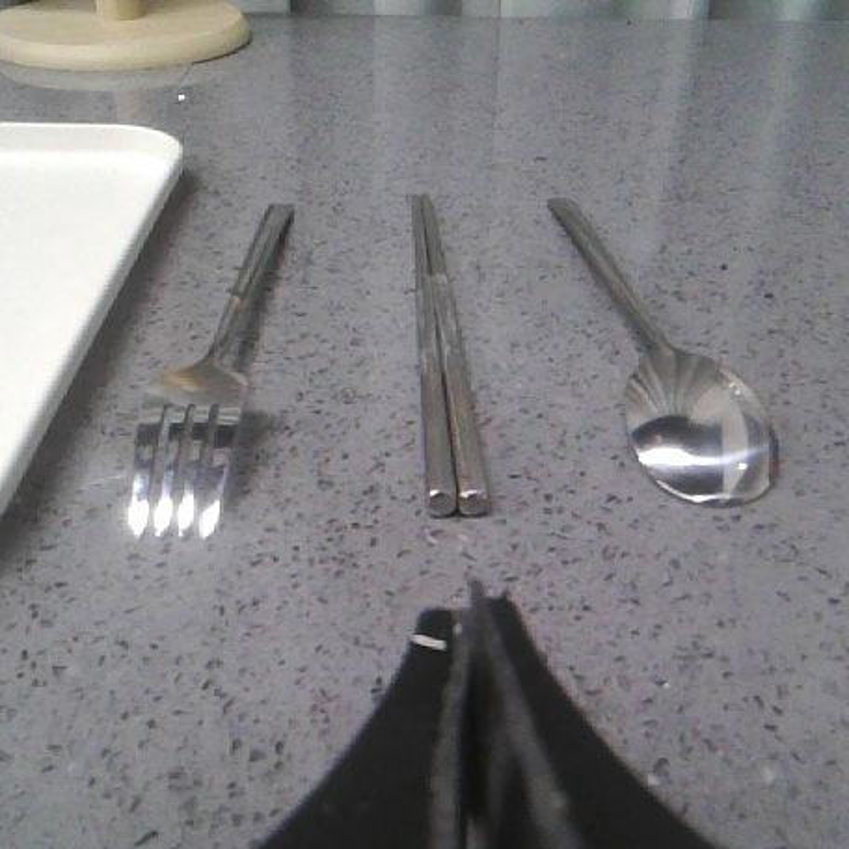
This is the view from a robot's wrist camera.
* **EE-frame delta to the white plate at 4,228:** 16 cm to the left, 2 cm up and 23 cm forward
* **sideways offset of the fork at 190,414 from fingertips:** 7 cm to the left
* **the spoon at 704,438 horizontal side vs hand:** Right
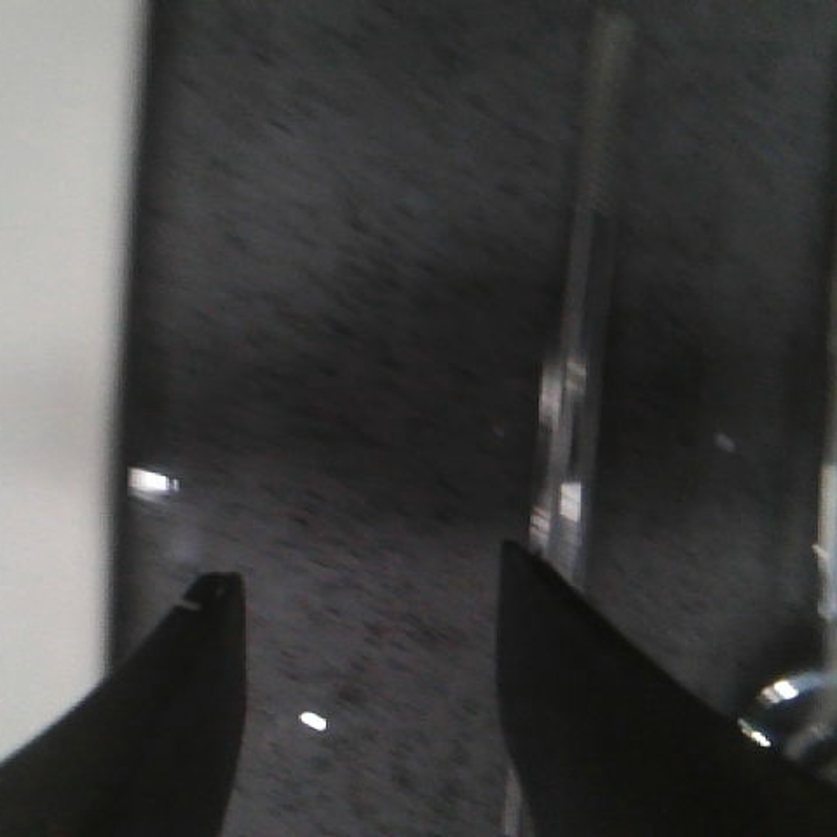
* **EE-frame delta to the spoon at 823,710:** 11 cm to the right, 7 cm down and 7 cm forward
